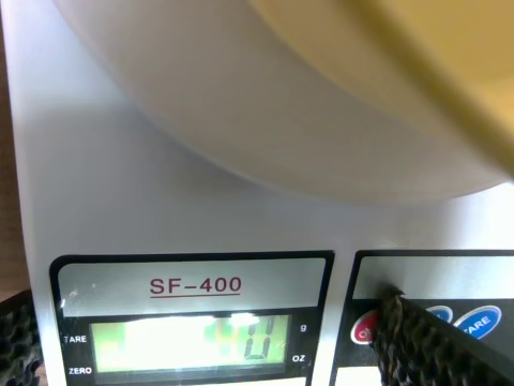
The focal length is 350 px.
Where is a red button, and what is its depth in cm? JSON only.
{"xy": [362, 328], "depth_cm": 9.5}
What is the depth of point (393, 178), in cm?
7.4
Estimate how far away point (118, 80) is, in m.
0.067
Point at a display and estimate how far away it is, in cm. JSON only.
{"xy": [239, 341], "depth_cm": 9.3}
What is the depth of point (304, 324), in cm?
9.3
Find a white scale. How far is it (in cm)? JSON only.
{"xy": [175, 307], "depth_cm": 8.7}
